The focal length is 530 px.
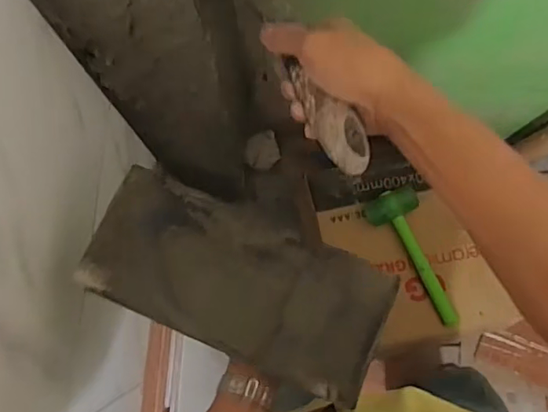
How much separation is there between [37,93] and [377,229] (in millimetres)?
838

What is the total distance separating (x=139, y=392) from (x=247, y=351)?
54.1 centimetres

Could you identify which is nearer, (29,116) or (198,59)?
(29,116)

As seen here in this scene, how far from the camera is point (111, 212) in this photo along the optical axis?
1.732 feet

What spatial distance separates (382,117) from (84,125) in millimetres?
369

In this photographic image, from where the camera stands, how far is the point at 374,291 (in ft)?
1.81

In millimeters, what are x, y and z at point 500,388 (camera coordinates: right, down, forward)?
(570, 458, 1341)

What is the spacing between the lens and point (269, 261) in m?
0.54

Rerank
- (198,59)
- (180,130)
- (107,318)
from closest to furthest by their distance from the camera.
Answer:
(198,59), (107,318), (180,130)

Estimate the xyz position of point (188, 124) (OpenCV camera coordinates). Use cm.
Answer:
(-13.4, -12.6, 82.9)

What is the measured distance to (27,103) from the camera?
0.47 metres

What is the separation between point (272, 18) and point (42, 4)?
20.8cm

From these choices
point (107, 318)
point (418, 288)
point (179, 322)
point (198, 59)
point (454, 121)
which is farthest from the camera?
point (418, 288)

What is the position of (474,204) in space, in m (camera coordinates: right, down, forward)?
(0.143, -0.001, 0.381)

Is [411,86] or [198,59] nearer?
[411,86]

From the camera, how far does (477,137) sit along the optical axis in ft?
1.24

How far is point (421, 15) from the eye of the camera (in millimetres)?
848

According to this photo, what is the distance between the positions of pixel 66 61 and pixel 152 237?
205mm

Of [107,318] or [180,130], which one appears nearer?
[107,318]

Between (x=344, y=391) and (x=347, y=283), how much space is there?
0.11m

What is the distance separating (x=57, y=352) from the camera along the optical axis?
58.5 centimetres

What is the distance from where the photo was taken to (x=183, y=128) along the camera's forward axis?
84.0 cm

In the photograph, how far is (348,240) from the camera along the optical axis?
1.19 meters
